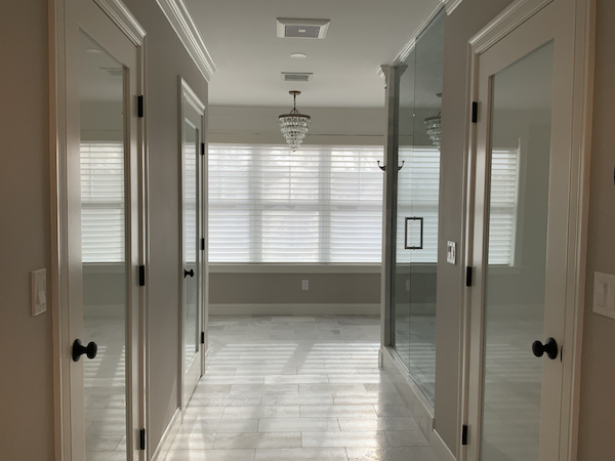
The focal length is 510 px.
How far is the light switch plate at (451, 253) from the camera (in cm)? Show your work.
Edges: (451, 240), (451, 264)
Real size ≈ 12.1 cm
Apparent size = 264 − 240 = 24 px
Distance = focal length × real size ÷ apparent size = 510 × 12.1 ÷ 24 = 257.1 cm
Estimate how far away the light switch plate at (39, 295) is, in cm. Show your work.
Edges: (38, 269), (39, 314)
Real size ≈ 12.0 cm
Apparent size = √((39 − 38)² + (314 − 269)²) = 45 px
Distance = focal length × real size ÷ apparent size = 510 × 12.0 ÷ 45 = 136.0 cm
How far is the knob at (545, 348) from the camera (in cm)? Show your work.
Edges: (531, 348), (558, 348)
Real size ≈ 8.6 cm
Apparent size = 558 − 531 = 27 px
Distance = focal length × real size ÷ apparent size = 510 × 8.6 ÷ 27 = 162.4 cm
